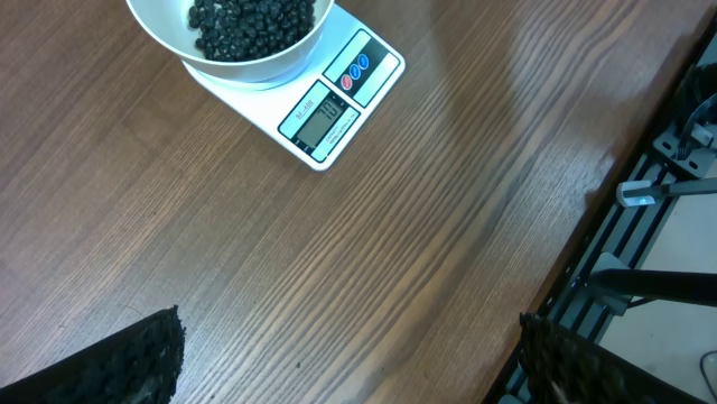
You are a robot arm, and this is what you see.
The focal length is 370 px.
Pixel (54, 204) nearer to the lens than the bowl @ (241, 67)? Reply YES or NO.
NO.
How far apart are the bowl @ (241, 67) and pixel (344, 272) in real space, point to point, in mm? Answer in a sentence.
Measured in 3D, the distance from the bowl @ (241, 67) to pixel (344, 272) is 204 mm.
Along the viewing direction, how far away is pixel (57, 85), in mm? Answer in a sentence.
Measured from the camera, pixel (57, 85) is 357 mm away.
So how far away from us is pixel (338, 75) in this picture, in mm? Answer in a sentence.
Pixel (338, 75) appears at a camera distance of 364 mm.
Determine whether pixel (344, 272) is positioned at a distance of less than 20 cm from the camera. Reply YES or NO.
NO.
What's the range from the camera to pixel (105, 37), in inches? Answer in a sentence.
Pixel (105, 37) lies at roughly 14.5 in from the camera.
